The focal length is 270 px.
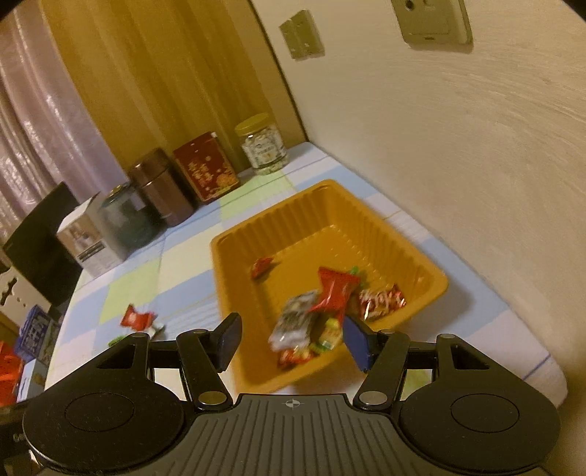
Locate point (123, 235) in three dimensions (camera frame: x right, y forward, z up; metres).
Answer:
(-0.452, 0.642, 0.048)

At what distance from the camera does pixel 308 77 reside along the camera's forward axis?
48.3 centimetres

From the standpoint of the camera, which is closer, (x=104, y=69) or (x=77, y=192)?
(x=104, y=69)

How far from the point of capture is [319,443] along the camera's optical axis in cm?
4.4

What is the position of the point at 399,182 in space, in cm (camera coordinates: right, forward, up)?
(16.1, 37.5, 10.6)

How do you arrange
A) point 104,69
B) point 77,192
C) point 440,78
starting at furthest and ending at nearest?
point 77,192
point 104,69
point 440,78

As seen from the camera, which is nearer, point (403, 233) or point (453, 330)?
point (453, 330)

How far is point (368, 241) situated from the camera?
1.113 ft

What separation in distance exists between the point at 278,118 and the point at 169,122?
11.64 inches

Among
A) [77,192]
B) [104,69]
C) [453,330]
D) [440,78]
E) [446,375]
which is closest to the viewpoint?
[446,375]

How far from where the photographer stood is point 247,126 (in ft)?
1.96

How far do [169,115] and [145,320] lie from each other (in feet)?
1.67

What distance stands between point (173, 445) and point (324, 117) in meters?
0.60

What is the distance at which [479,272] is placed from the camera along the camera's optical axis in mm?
269

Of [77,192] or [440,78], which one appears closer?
[440,78]

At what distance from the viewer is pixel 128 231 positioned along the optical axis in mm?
634

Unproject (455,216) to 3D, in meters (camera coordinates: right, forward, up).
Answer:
(0.191, 0.276, 0.044)

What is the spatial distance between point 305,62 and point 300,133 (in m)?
0.28

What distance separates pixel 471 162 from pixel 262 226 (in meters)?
0.30

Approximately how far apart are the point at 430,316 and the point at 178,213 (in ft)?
2.01

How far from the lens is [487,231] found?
0.23 m

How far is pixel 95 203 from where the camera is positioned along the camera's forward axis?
1.934ft

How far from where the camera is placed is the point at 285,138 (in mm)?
726
